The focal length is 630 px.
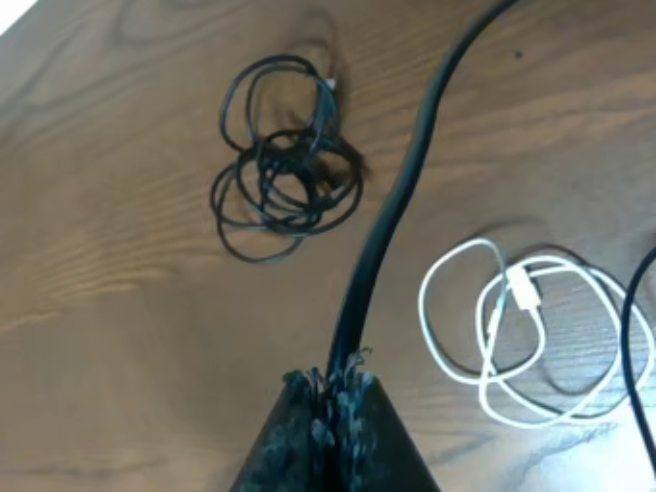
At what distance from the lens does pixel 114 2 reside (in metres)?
0.616

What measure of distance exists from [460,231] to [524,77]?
11.1 centimetres

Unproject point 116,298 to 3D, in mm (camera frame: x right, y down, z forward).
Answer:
(-229, 57, 678)

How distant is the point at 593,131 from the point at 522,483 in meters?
0.242

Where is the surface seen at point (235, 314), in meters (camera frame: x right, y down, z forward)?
(-0.084, 0.062, 0.577)

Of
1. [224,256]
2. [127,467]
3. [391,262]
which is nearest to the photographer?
[391,262]

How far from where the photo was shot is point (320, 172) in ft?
1.634

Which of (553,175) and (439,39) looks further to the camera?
(439,39)

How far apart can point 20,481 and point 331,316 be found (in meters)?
0.604

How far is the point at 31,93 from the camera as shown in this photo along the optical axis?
0.725 m

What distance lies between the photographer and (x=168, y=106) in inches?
23.27

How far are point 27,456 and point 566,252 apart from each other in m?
0.757

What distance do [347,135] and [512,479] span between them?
274 millimetres

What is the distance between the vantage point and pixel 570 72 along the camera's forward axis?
14.97 inches

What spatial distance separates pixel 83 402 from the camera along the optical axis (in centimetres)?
74.2

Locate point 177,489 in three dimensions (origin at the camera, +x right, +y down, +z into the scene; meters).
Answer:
(-0.155, 0.252, 0.661)

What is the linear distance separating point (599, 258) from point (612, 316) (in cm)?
3.6

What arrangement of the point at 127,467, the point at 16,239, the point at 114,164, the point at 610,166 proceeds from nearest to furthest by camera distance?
the point at 610,166 → the point at 114,164 → the point at 127,467 → the point at 16,239

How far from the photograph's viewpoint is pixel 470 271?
1.438 feet

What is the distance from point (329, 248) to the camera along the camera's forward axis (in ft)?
1.656

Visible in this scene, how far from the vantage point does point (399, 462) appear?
0.069m

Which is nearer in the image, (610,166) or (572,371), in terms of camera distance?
(610,166)

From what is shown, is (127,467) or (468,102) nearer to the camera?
(468,102)
